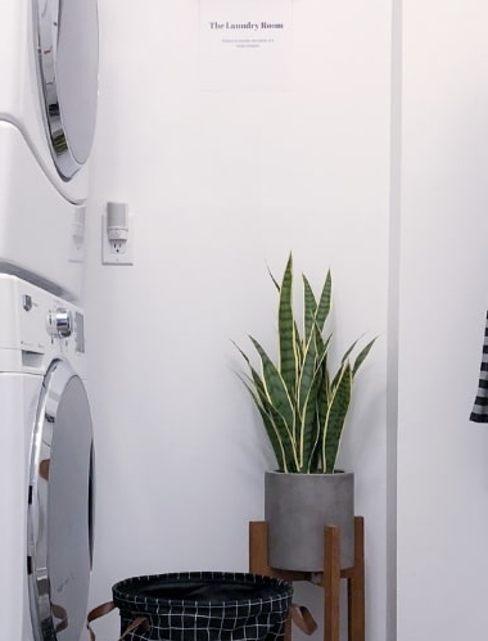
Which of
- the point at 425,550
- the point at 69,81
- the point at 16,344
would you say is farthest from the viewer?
the point at 425,550

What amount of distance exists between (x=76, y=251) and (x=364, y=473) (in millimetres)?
879

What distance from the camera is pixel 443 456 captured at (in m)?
2.13

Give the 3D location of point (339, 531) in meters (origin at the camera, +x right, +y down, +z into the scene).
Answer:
(0.20, 0.45, 2.02)

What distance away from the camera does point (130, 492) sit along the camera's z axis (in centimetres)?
231

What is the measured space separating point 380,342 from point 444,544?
51 centimetres

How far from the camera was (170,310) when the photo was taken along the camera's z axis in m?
2.34

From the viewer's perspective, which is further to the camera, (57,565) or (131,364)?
(131,364)

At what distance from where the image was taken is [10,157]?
4.89ft

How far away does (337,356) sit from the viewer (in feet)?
7.69

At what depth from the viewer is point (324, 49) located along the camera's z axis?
7.85ft

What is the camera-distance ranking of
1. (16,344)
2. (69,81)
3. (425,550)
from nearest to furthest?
(16,344), (69,81), (425,550)

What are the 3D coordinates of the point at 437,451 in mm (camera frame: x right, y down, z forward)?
(432, 293, 2134)

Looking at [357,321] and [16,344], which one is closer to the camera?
[16,344]

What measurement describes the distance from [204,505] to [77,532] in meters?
0.55

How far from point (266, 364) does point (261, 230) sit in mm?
385

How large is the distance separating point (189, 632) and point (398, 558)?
2.06ft

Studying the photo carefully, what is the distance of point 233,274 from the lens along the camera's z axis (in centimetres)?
235

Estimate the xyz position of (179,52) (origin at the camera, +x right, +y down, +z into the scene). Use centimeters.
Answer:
(-16, -64, 239)

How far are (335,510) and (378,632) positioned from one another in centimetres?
43

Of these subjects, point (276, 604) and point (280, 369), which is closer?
point (276, 604)

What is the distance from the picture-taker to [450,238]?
2170mm

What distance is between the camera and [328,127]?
237 cm
